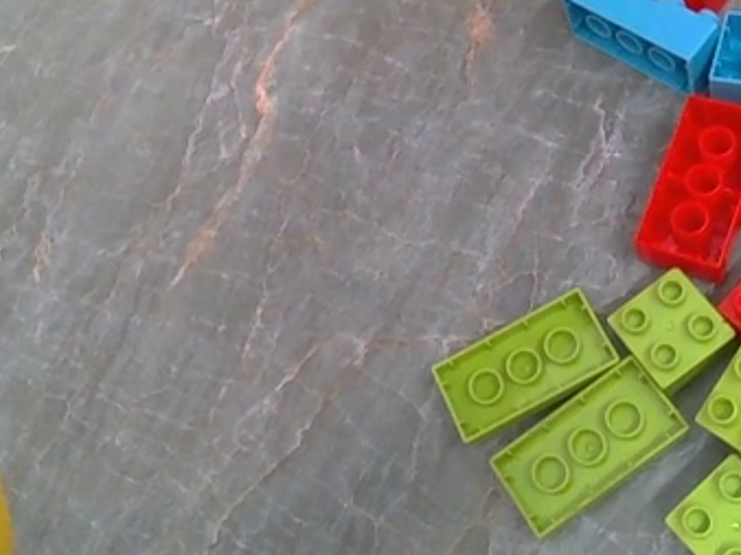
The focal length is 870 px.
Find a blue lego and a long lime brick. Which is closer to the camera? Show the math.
Blue lego: at (647, 29), depth ≈ 33.7 cm
Long lime brick: at (619, 424), depth ≈ 30.2 cm
Compare the depths: 30.2 < 33.7
Closer to the camera: long lime brick
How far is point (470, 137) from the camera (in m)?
0.38
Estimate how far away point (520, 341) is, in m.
0.33
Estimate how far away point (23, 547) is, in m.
0.37
